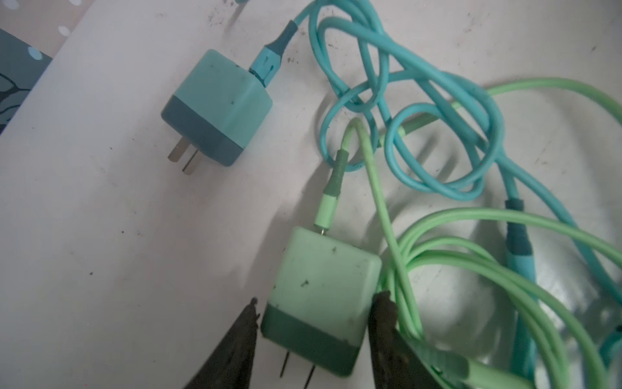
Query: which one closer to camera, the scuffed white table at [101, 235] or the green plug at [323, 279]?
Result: the green plug
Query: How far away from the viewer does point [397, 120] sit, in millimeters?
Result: 90 mm
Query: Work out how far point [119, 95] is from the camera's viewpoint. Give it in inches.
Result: 6.5 in
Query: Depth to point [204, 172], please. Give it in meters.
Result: 0.138 m
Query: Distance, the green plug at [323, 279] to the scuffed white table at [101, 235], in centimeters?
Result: 15.8 cm
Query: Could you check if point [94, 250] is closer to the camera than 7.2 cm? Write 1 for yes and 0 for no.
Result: 0
